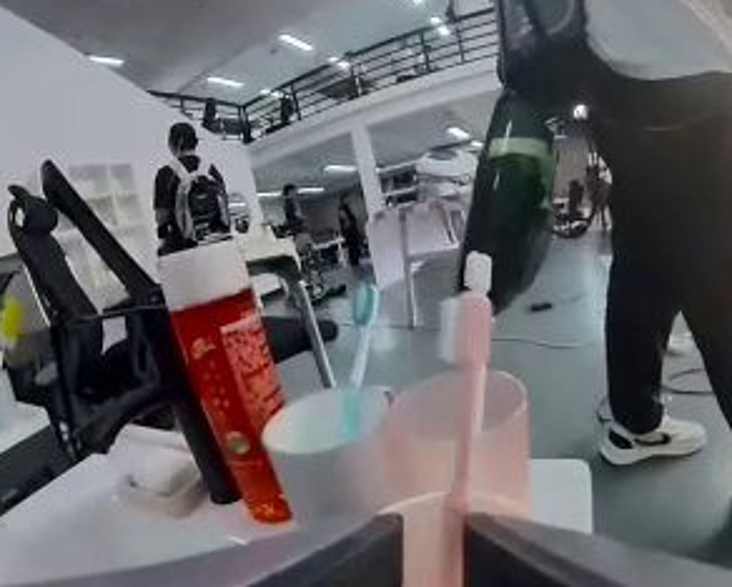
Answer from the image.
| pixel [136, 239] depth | 350.6 cm |
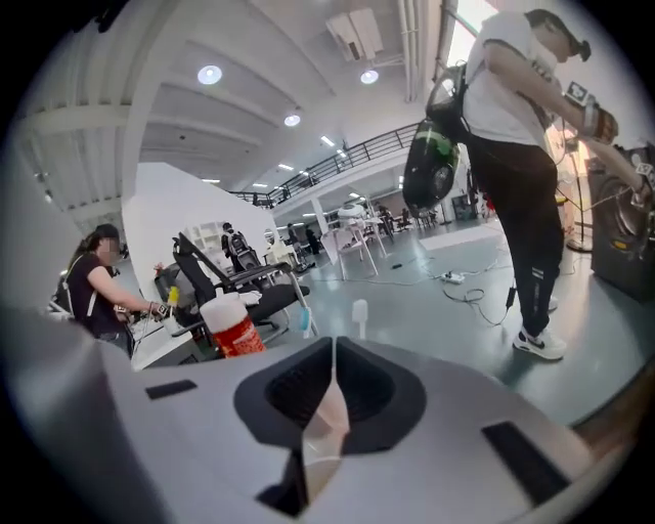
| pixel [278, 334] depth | 129.6 cm |
